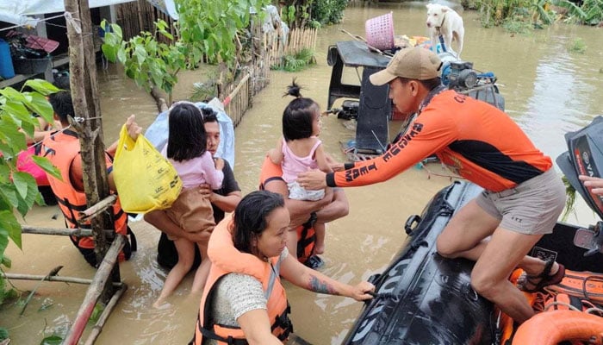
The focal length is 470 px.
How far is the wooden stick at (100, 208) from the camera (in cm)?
300.4
